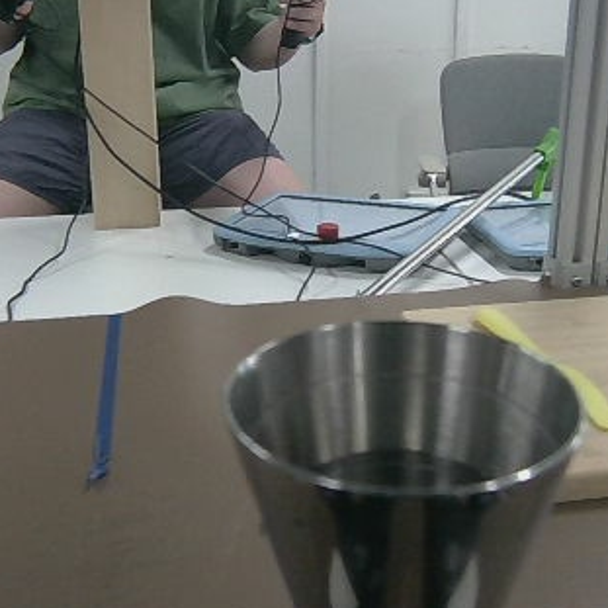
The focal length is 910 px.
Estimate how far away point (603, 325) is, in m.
0.663
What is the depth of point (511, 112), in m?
2.417
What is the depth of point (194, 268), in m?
1.150
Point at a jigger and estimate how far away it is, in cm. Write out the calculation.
Location: (370, 540)
Edge pixels: (260, 509), (548, 509)
Span in the image = 548 - 260 = 288 px
Physical span ≈ 5.4 cm
Distance = focal length · physical span / span in the image = 910 · 5.4 / 288 = 17.1 cm
